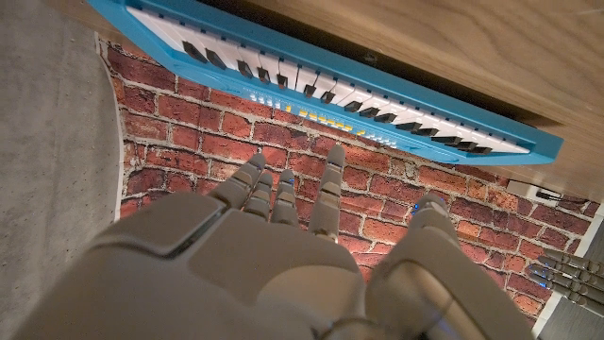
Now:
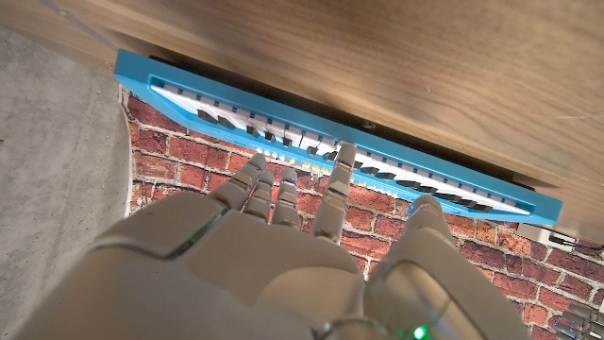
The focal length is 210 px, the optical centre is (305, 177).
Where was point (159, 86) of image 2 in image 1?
[136, 8]
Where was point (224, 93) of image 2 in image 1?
[209, 18]
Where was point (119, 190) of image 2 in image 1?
[110, 151]
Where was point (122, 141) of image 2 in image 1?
[106, 98]
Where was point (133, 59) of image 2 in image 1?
out of view
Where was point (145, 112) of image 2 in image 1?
[128, 67]
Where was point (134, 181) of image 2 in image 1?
[125, 141]
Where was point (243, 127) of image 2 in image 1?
[235, 67]
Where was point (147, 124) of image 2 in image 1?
[132, 80]
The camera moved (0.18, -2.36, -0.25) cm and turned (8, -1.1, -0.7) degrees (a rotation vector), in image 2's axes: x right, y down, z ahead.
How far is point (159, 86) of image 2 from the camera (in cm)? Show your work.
Same point in image 1: (136, 8)
Lens distortion: small, but non-square pixels can throw off triangulation
Estimated depth ≈ 17.2 cm
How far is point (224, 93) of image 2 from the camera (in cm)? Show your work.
Same point in image 1: (209, 18)
Lens distortion: small, but non-square pixels can throw off triangulation
Estimated depth ≈ 17.4 cm
